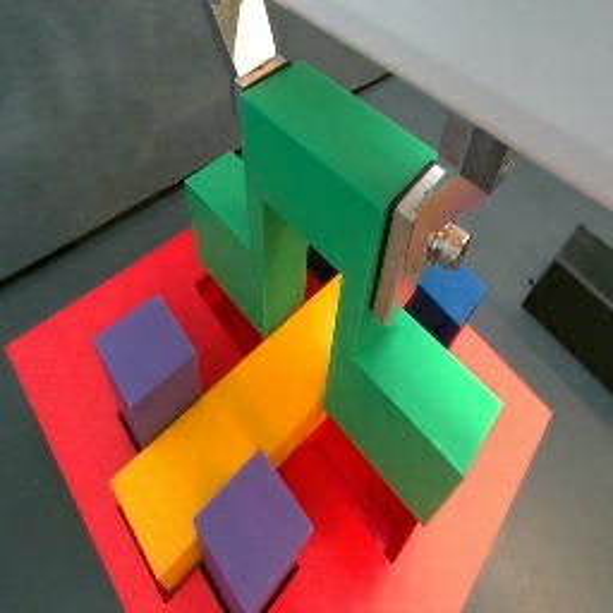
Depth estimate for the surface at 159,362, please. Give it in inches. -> ~5.9 inches.
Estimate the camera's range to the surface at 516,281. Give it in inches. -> ~14.4 inches.
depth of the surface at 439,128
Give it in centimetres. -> ~47.7 centimetres.
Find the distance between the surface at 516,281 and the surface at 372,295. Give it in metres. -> ~0.301 metres.
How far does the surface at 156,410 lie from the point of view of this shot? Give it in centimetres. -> ~15.7 centimetres.
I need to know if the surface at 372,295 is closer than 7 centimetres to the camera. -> No.
